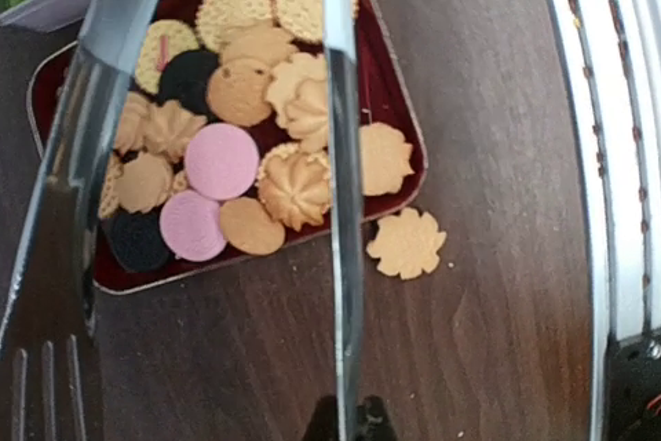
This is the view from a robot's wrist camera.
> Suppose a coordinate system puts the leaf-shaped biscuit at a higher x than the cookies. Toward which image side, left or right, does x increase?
Right.
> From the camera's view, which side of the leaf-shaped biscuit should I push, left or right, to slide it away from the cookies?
Left.
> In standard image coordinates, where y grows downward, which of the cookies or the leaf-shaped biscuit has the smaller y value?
The cookies.
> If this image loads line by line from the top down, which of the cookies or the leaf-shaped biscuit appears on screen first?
The cookies.
